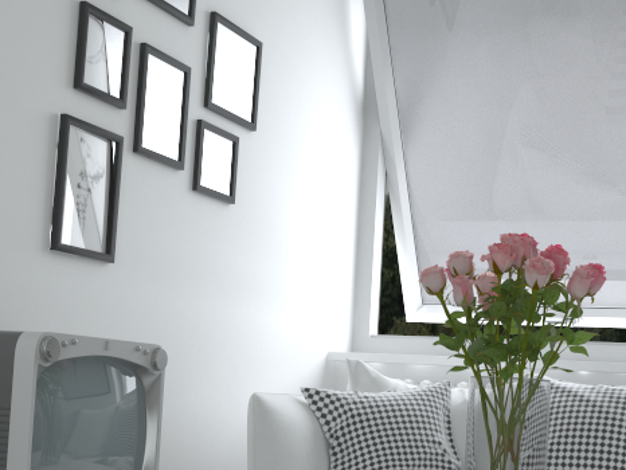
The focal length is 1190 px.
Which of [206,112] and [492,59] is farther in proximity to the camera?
[492,59]

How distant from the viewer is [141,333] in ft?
9.90

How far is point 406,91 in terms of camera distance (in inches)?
169

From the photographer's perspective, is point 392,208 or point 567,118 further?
point 392,208

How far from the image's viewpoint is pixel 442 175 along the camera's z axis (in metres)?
4.37

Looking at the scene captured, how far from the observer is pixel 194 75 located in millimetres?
3269

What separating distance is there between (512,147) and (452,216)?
365 millimetres

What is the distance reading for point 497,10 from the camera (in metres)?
4.07

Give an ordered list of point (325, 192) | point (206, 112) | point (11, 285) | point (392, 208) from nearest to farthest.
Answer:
1. point (11, 285)
2. point (206, 112)
3. point (325, 192)
4. point (392, 208)

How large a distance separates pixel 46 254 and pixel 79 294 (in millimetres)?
154

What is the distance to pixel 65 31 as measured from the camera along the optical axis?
9.02 feet

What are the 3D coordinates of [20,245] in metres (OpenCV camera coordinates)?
(-0.62, 0.02, 2.59)

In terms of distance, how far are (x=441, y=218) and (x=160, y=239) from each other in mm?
1591

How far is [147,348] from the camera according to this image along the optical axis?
2.31 metres

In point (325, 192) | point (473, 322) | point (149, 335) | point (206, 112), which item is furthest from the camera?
point (325, 192)

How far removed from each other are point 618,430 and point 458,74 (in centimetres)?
151

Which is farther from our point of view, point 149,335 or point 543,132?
point 543,132

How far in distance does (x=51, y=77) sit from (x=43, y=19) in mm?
123

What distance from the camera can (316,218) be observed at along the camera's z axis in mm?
4004

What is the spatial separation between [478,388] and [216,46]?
1465mm

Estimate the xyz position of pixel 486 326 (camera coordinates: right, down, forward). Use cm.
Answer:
(36, 19, 242)

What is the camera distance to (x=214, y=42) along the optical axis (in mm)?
3337

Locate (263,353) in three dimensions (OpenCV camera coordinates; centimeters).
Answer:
(-15, 36, 364)
